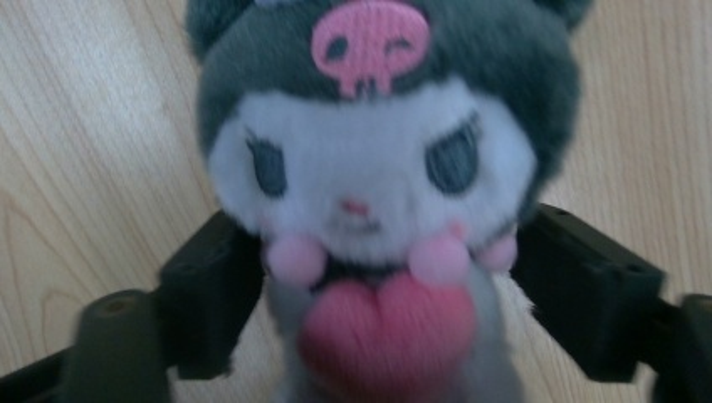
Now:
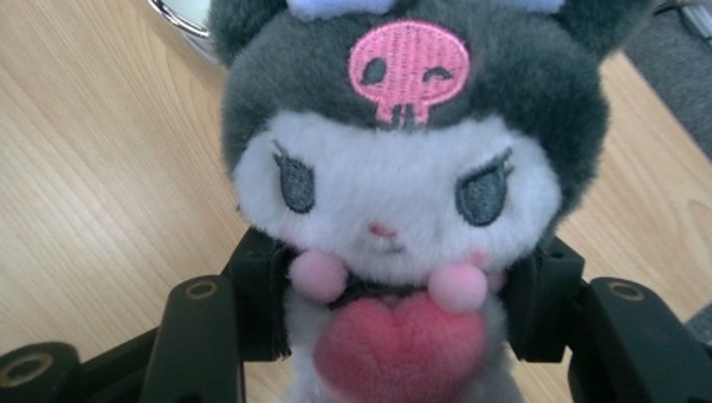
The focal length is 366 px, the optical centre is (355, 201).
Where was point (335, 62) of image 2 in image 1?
moved
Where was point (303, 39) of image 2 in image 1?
moved
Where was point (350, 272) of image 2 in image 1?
moved
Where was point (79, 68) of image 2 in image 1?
out of view
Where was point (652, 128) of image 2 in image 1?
out of view
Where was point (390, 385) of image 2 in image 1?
moved
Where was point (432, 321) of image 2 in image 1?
moved
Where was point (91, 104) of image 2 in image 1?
out of view
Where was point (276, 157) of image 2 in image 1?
moved
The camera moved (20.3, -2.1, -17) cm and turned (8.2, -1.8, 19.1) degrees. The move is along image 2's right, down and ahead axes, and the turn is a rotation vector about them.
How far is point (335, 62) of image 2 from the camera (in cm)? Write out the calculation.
Same point in image 1: it moved, so can't triangulate
Estimated depth ≈ 6.1 cm
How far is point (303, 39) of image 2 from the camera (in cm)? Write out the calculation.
Same point in image 1: it moved, so can't triangulate
Estimated depth ≈ 6.3 cm
